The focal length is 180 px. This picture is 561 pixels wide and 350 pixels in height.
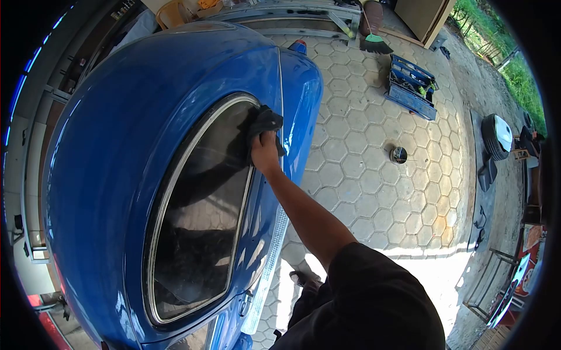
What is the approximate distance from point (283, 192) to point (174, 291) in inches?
14.82

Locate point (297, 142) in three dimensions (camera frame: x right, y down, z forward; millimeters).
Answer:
(85, -181, 802)

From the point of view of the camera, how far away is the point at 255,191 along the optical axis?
0.595 metres

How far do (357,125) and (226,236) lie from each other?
1349 millimetres

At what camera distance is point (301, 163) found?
2.935 ft

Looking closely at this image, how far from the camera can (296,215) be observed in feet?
1.436

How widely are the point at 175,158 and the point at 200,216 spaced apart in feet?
7.039

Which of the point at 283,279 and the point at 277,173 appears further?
the point at 283,279

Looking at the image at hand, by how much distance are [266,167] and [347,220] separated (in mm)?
1102

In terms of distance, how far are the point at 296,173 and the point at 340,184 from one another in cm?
60.5

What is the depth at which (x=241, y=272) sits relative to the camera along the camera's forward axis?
23.61 inches

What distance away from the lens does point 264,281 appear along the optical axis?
1174 mm

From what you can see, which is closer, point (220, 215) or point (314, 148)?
point (314, 148)

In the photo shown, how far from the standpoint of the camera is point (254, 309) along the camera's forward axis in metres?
1.146

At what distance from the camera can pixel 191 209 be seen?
7.605ft

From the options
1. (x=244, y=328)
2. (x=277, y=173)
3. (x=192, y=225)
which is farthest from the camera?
(x=192, y=225)

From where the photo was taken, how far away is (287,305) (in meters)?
1.333

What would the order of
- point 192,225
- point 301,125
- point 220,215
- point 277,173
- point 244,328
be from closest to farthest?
point 277,173, point 301,125, point 244,328, point 220,215, point 192,225

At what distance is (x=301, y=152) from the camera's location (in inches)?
33.43

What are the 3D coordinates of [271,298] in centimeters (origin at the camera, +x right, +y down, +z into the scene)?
(-6.5, 104.6, 137.2)

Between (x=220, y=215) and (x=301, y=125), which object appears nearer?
(x=301, y=125)

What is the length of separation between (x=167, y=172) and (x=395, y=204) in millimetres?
1563

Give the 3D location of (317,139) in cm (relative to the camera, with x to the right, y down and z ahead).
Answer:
(31.9, -35.2, 141.9)
